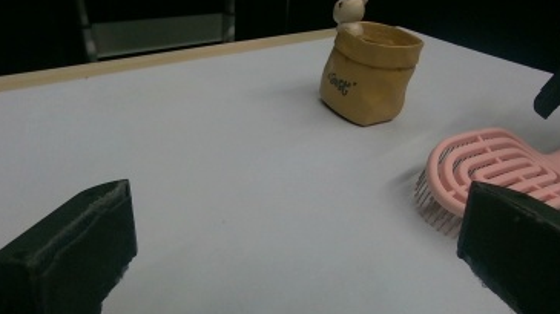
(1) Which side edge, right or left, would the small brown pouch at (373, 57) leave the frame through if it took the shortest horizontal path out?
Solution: right
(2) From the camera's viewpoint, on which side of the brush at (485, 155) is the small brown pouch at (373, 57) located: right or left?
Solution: left
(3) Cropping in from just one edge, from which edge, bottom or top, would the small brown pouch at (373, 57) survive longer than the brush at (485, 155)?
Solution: bottom
